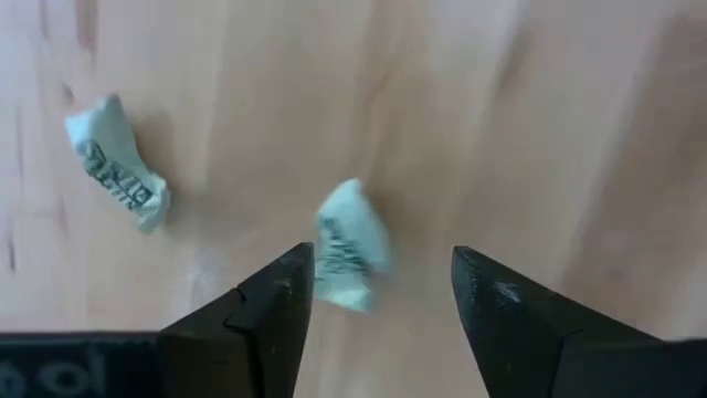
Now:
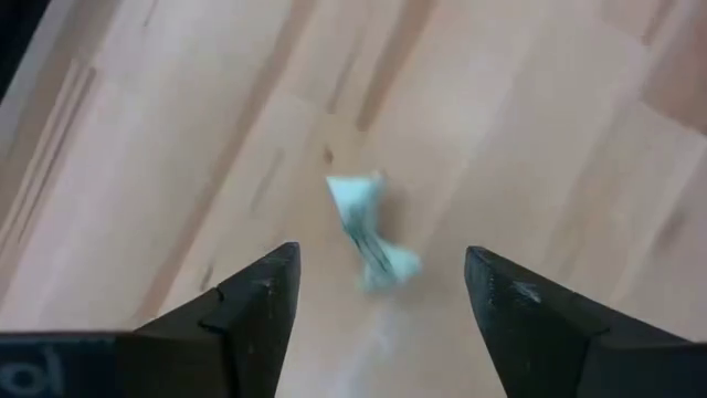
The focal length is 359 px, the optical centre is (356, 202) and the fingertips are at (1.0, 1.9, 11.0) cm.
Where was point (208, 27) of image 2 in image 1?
out of view
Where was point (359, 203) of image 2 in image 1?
[84, 139]
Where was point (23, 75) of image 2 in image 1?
out of view
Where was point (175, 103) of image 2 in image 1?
out of view
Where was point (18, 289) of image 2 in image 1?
out of view
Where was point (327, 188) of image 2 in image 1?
[66, 132]
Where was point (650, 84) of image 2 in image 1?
out of view
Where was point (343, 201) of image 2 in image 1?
[75, 142]
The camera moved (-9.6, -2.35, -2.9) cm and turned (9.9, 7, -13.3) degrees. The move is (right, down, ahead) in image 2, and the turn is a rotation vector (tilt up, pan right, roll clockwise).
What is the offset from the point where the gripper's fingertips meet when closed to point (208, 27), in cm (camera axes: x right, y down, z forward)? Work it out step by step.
Match in image 1: out of view, so can't triangulate
Estimated depth ≈ 14.4 cm
Right of the camera = (x − centre x) × depth ÷ focal length = (208 − 356) × 14.4 ÷ 359 = -5.9 cm
Down from the camera = (y − centre y) × depth ÷ focal length = (27 − 202) × 14.4 ÷ 359 = -7.0 cm
From the fingertips = (right, down, depth) − fingertips = (-5.9, -7.0, 14.4) − (1.0, 1.9, 11.0) = (-6.9, -8.9, 3.4) cm
Is that point where the fingertips would close? no
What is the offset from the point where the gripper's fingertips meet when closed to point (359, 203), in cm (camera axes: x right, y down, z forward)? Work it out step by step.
Match in image 1: (84, 139)
Lens distortion: small
With the camera's turn undone = (84, 139) rotated by (-9.9, -7, 13.3) degrees = (36, 128)
Shift in x = 36 − 359 = -323 px
Pixels from centre = 36 − 356 = -320 px
Depth = (focal length × move right − pixels from centre × move ahead) ÷ shift = (359 × (-9.6) − (-320) × (-2.9)) ÷ (-323) = (-3446.4 − 928) ÷ (-323) = -4374.4 ÷ (-323) = 13.5 cm
Right of the camera = (x − centre x) × depth ÷ focal length = (359 − 356) × 13.5 ÷ 359 = 0.1 cm
Down from the camera = (y − centre y) × depth ÷ focal length = (203 − 202) × 13.5 ÷ 359 = 0.0 cm
From the fingertips = (right, down, depth) − fingertips = (0.1, 0.0, 13.5) − (1.0, 1.9, 11.0) = (-0.9, -1.9, 2.5) cm
Is that point where the fingertips would close? no
